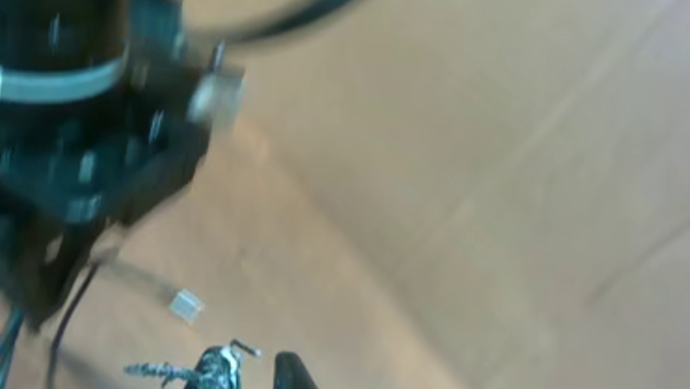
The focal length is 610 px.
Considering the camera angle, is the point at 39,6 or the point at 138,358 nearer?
the point at 39,6

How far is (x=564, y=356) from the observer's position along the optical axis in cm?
62.5

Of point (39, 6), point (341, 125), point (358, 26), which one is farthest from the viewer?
point (341, 125)

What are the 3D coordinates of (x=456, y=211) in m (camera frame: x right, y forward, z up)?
(0.115, 0.662, -0.017)

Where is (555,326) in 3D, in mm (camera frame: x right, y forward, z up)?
(200, 623, -127)

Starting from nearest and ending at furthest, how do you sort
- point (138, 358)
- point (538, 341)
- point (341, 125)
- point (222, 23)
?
point (138, 358) → point (538, 341) → point (341, 125) → point (222, 23)

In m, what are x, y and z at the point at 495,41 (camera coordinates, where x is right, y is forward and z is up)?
(0.141, 0.591, 0.146)

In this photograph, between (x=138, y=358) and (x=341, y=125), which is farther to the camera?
(x=341, y=125)

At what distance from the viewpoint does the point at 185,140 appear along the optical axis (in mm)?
192

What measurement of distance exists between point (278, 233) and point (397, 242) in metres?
0.14

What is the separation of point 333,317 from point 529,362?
0.659 ft

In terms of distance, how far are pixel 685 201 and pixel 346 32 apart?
374 mm

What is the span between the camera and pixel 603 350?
1.965ft

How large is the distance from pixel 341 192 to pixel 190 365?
0.980 feet

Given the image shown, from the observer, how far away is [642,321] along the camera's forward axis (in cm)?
57.1

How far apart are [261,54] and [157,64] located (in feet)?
1.94

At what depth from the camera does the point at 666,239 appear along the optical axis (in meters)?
0.54

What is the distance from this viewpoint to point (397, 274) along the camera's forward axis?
731 mm

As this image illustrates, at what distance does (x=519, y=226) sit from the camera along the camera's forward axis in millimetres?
621

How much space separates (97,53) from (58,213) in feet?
0.15

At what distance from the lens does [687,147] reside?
51.7 cm

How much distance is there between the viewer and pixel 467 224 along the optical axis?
0.66m

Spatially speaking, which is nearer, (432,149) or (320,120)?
(432,149)
